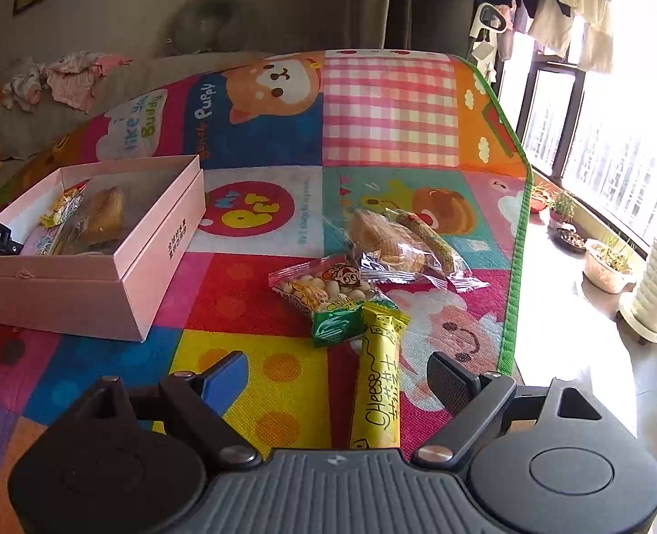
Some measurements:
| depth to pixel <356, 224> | 27.3 centimetres |
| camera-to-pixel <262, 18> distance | 97.8 centimetres |
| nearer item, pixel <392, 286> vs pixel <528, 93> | pixel <392, 286> |
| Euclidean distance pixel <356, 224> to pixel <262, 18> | 116.8 centimetres |
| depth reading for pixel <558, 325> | 107.3 centimetres |
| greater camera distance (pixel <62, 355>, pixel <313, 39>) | pixel <313, 39> |
